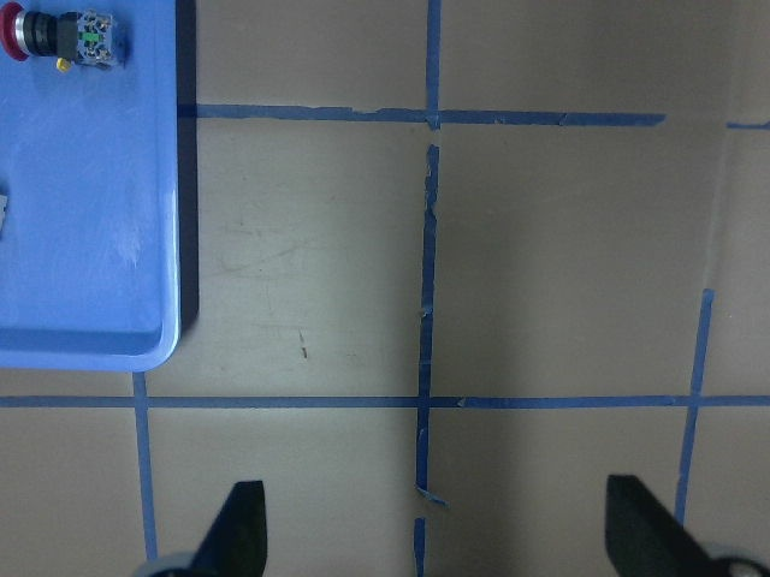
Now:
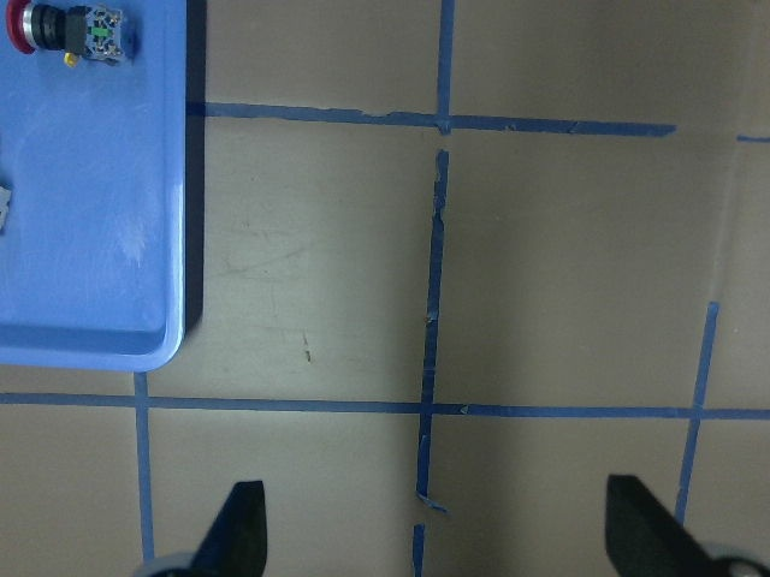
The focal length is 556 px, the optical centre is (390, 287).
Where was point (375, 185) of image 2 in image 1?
[367, 182]
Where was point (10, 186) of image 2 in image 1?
[6, 192]
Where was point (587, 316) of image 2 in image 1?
[582, 307]
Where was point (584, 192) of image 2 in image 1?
[575, 183]
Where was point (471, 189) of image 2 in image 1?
[462, 183]
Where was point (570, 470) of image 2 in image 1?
[569, 461]
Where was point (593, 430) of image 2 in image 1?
[591, 421]
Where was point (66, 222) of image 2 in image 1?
[63, 226]
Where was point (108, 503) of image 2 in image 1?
[112, 503]
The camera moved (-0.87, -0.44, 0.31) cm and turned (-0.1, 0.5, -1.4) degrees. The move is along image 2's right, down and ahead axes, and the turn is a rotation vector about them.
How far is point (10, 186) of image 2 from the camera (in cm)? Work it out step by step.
Match in image 1: (6, 192)
Lens distortion: small
Without the rotation = (6, 192) rotated by (0.1, -0.5, 1.4) degrees = (1, 181)
Shift in x = 1 - 10 = -9 px, too small to triangulate
Depth by eye ~ 42.3 cm
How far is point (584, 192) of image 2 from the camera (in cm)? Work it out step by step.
Match in image 1: (575, 183)
Lens distortion: small
Without the rotation = (575, 183) rotated by (0.1, -0.5, 1.4) degrees = (572, 187)
Shift in x = 572 - 584 = -12 px
Pixels from centre = 572 - 390 = 182 px
Depth = (focal length * move right - pixels from centre * move ahead) / shift = (556 * (-0.87) - 182 * 0.31) / (-12) = (-483.72 - 56.42) / (-12) = -540.14 / (-12) = 45.0 cm
